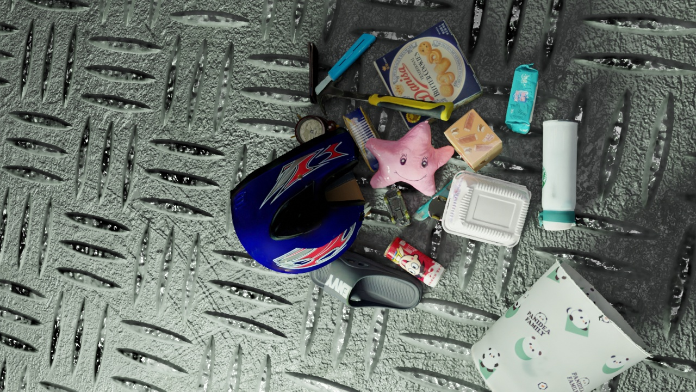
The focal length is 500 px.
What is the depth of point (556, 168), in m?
0.99
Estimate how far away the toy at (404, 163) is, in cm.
106.6
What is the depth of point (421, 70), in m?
1.09
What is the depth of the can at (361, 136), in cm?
113.5
